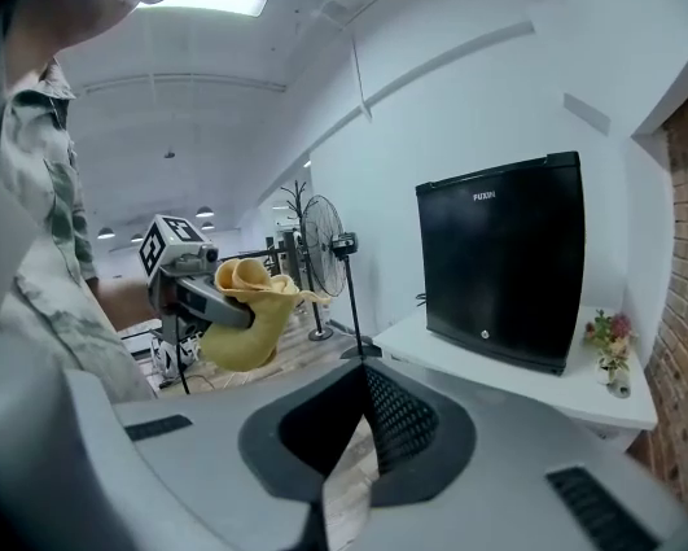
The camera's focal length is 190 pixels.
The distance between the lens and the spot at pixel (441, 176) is 95.9 cm.
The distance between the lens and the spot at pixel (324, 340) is 208.1 cm.
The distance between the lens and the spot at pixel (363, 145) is 135.7 cm.
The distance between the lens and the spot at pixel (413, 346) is 56.2 cm.
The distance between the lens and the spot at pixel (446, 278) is 49.9 cm.
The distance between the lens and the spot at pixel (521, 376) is 32.0 cm.
